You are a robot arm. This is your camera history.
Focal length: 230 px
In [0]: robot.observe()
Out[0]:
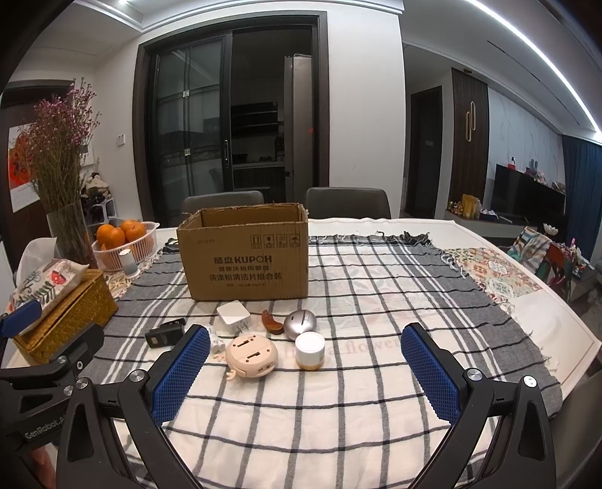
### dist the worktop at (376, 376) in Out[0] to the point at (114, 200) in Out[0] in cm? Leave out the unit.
228.5

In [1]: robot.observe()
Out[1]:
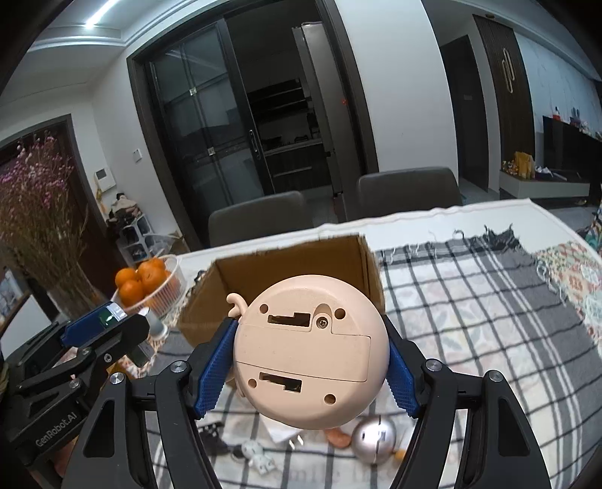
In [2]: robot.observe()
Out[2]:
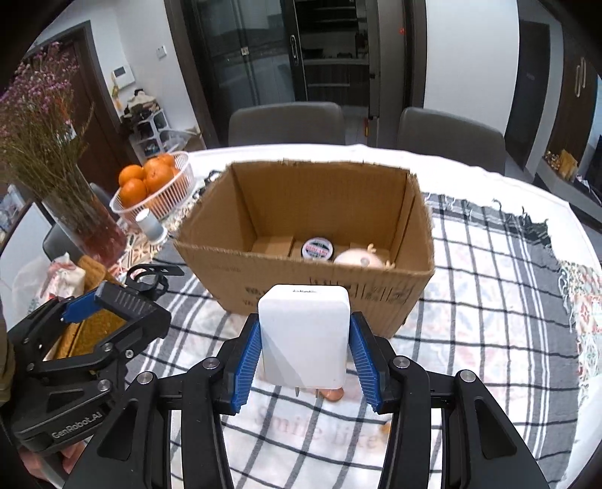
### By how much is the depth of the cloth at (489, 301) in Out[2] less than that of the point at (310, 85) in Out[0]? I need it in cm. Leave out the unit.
120.4

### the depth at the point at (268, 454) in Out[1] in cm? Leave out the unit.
21.6

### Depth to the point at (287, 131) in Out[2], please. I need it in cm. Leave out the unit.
61.2

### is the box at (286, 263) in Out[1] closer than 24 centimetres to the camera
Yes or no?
No

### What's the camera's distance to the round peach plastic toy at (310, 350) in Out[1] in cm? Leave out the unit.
8.4

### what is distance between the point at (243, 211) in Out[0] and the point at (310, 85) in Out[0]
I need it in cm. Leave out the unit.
162.6

